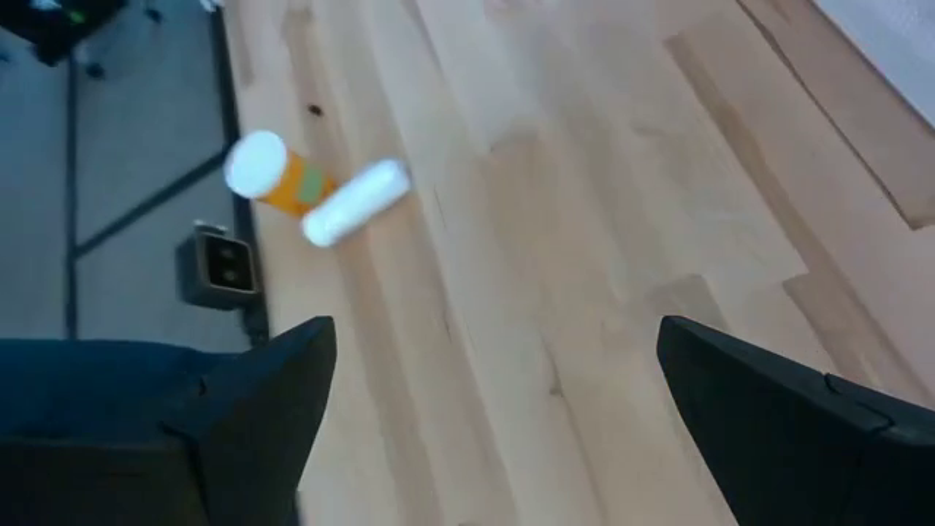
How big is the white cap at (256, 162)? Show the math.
True span ≈ 4.5 cm
Opposite edges: (240, 195), (271, 132)
Span in pixels = √((271 - 240)² + (195 - 132)²) = 70 px
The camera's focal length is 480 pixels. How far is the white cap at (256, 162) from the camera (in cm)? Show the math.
Depth = focal length · true span / span in pixels = 480 · 4.5 / 70 = 30.9 cm
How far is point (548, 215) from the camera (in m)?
0.288
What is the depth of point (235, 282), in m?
0.335
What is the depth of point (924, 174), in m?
0.219
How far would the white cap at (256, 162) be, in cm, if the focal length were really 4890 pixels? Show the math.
Depth = focal length · true span / span in pixels = 4890 · 4.5 / 70 = 314.4 cm
